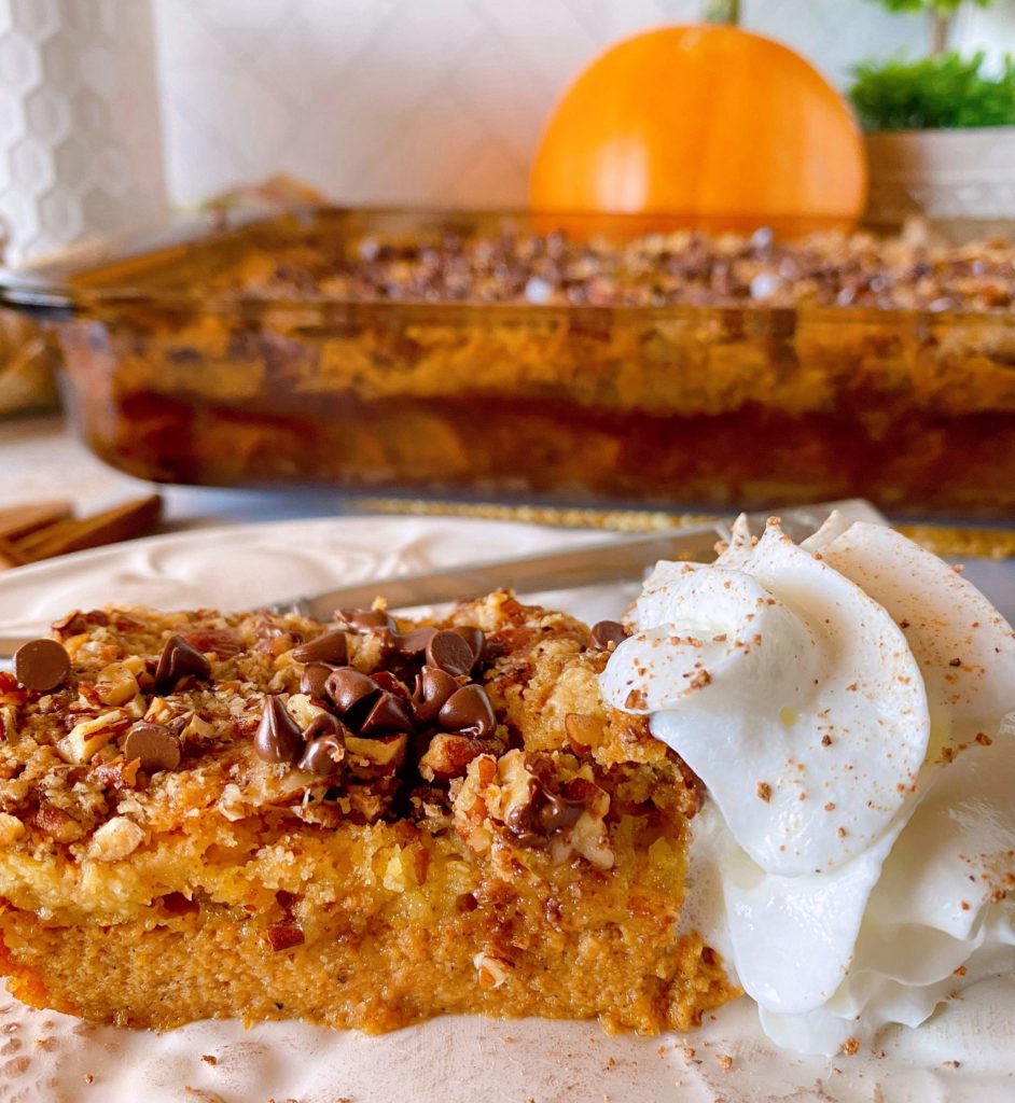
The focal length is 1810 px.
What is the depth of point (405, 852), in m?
0.309
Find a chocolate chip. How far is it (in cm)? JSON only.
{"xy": [543, 817], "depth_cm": 30.1}
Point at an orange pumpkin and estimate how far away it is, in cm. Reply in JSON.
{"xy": [701, 134], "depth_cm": 64.0}
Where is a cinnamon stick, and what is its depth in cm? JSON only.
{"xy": [92, 530], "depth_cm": 47.0}
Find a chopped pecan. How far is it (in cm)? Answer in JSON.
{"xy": [449, 755], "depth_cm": 31.1}
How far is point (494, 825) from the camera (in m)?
0.305
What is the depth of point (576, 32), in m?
0.746
